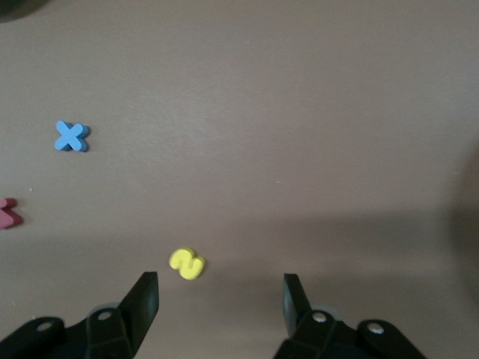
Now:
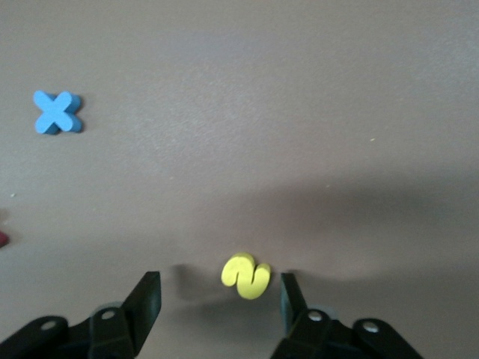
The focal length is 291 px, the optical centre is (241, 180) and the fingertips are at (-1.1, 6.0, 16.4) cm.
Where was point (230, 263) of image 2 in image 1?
[176, 253]
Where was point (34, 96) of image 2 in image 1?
[57, 124]
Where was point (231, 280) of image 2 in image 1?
[176, 265]
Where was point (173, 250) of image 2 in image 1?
[140, 241]
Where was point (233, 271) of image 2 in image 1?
[177, 259]
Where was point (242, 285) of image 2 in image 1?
[183, 269]
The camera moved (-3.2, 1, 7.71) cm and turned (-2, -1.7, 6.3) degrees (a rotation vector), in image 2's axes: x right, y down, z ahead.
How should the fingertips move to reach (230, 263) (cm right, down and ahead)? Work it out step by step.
In image 1: (176, 253)
Lens distortion: small
Corrected for the turn = (176, 253) rotated by (2, 1.7, -6.3) degrees = (193, 248)
Parallax in x = 193 - 230 = -37 px
Pixels from centre = 193 - 241 = -48 px
Depth = (focal length · move right - pixels from centre · move ahead) / parallax = (291 · (-3.2) - (-48) · 7.71) / (-37) = (-931.2 - (-370.08)) / (-37) = -561.12 / (-37) = 15.2 cm
Right of the camera = (x - centre x) · depth / focal length = (230 - 241) · 15.2 / 291 = -0.6 cm
Down from the camera = (y - centre y) · depth / focal length = (263 - 180) · 15.2 / 291 = 4.3 cm
Offset = (right, down, depth) - fingertips = (-0.6, 4.3, 15.2) - (-1.1, 6.0, 16.4) = (0.5, -1.7, -1.2) cm
Is that point where the fingertips would close? maybe
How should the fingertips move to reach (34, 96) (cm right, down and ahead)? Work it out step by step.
In image 1: (57, 124)
Lens distortion: small
Corrected for the turn = (57, 124) rotated by (2, 1.7, -6.3) degrees = (62, 134)
Parallax in y = 134 - 96 = 38 px
Pixels from centre = 134 - 180 = -46 px
Depth = (focal length · move down - pixels from centre · move ahead) / parallax = (291 · 1 - (-46) · 7.71) / 38 = (291 - (-354.66)) / 38 = 645.66 / 38 = 17.0 cm
Right of the camera ≈ -12.3 cm
Down from the camera ≈ -5.0 cm
Offset = (right, down, depth) - fingertips = (-12.3, -5.0, 17.0) - (-1.1, 6.0, 16.4) = (-11.2, -11.0, 0.6) cm
Is that point where the fingertips would close? no
